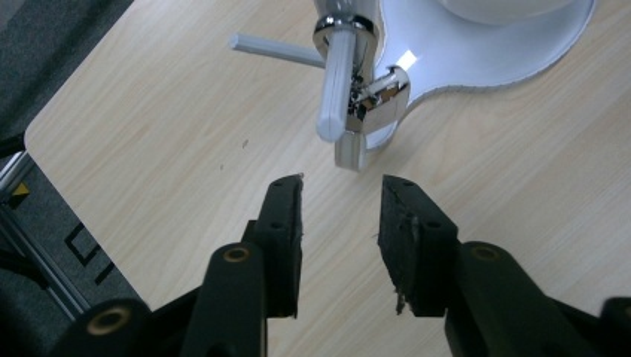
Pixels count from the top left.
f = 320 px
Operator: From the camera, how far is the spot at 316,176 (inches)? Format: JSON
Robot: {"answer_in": 11.9}
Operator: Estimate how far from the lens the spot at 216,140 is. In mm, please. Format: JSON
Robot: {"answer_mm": 320}
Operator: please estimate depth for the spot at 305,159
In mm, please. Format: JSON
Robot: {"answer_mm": 304}
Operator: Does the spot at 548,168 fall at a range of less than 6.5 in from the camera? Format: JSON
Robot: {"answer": false}
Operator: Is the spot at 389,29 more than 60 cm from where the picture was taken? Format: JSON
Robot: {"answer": false}
